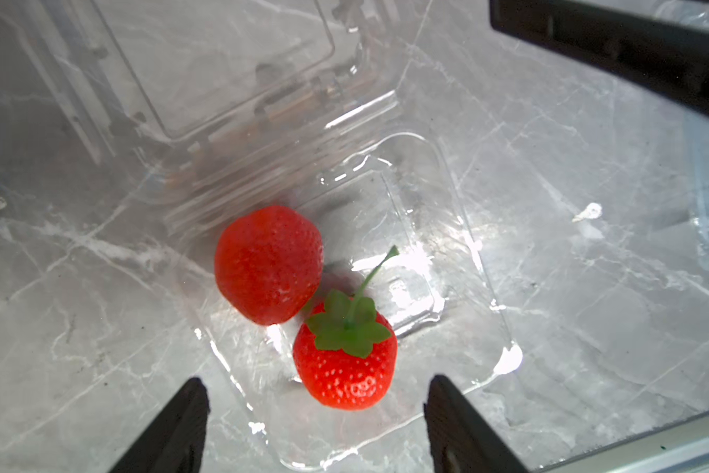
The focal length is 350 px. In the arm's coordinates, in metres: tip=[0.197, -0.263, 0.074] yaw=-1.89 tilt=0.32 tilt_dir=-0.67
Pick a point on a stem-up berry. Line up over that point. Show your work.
Stem-up berry: at (344, 361)
Going straight down, the gripper lands at: (311, 329)
Error right in the image ≈ 0.011 m
Error up in the image ≈ -0.008 m
Image right, in the arm's axes = (cos(yaw), sin(yaw)) = (cos(-1.89), sin(-1.89)) = (-0.314, -0.949)
Image up, in the arm's axes = (-sin(yaw), cos(yaw)) = (0.949, -0.314)
Move = error right * image right + error up * image up = 0.011 * (-0.314, -0.949) + (-0.008) * (0.949, -0.314) = (-0.011, -0.008) m
New position = tip + move = (0.197, -0.263) + (-0.011, -0.008) = (0.186, -0.271) m
Length of the move = sqrt((-0.011)^2 + (-0.008)^2) = 0.014 m
Lined up before the move (within 0.02 m)? 0.014 < 0.02, so yes
